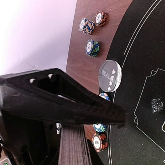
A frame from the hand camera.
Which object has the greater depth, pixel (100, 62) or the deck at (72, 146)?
pixel (100, 62)
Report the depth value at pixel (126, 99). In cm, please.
17.7
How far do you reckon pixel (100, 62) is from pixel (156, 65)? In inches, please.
5.6
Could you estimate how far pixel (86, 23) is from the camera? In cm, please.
28.2
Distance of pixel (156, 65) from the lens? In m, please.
0.128
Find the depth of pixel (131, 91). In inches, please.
6.6
